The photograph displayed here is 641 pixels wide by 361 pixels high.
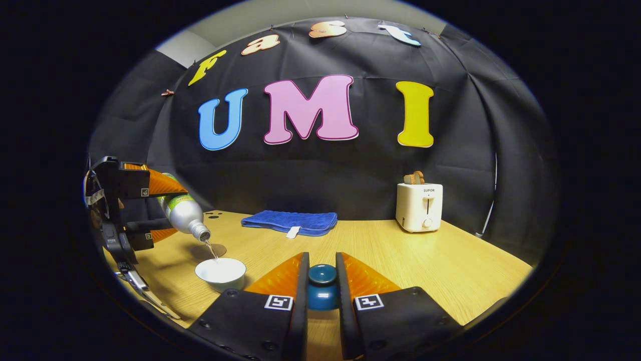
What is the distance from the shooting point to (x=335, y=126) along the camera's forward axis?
0.55m

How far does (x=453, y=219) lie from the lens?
508mm

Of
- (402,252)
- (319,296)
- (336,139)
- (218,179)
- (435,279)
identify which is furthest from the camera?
(218,179)

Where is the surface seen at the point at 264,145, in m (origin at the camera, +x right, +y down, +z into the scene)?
(-0.239, -0.189, 0.623)

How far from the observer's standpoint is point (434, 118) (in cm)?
45.3

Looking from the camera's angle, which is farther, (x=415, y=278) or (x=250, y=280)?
(x=250, y=280)

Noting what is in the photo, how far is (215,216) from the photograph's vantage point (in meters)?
0.70

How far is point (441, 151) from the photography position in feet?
1.58

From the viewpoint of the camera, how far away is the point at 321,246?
1.305 feet

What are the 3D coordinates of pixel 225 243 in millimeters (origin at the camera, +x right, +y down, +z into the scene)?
(-283, 195, 383)

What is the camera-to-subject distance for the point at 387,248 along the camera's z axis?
344 mm

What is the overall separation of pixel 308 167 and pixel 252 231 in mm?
349

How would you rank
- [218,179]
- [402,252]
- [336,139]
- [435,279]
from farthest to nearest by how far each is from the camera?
[218,179] → [336,139] → [402,252] → [435,279]

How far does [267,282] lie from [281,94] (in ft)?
2.27

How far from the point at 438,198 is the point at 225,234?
68.3cm

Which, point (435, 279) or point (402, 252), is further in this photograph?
point (402, 252)

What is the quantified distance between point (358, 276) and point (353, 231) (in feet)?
1.42

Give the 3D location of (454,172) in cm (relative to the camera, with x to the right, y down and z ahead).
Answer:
(53.2, -5.8, 47.9)

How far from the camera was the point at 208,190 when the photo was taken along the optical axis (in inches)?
28.67

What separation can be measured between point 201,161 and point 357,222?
0.86m

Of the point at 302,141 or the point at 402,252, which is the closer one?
the point at 402,252

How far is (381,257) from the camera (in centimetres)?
30.5

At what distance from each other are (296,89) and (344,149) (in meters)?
0.34
